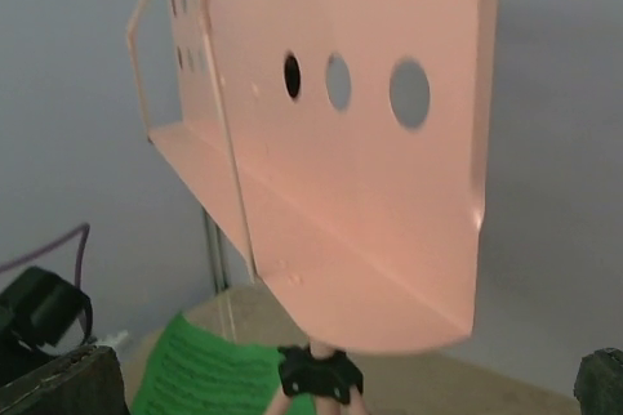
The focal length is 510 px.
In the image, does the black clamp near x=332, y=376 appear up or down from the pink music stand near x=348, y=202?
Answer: down
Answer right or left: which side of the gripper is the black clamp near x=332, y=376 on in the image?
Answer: left
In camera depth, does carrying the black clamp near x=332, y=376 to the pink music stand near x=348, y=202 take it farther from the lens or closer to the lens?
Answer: closer
